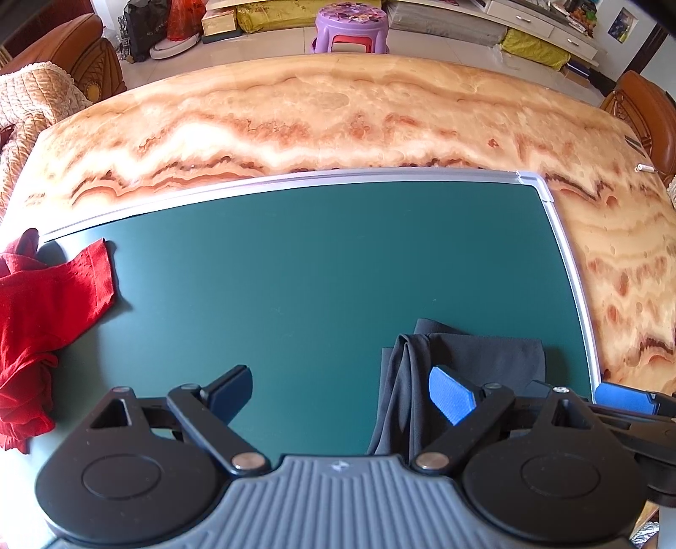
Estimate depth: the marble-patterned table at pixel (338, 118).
around 36.0 centimeters
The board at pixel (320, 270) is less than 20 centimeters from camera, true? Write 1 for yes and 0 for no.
0
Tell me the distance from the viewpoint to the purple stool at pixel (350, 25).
around 78.9 centimeters
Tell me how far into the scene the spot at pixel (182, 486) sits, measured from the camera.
around 4.7 centimeters
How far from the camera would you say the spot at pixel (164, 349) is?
around 25.0 centimeters
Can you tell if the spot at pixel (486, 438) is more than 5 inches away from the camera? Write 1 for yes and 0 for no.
0
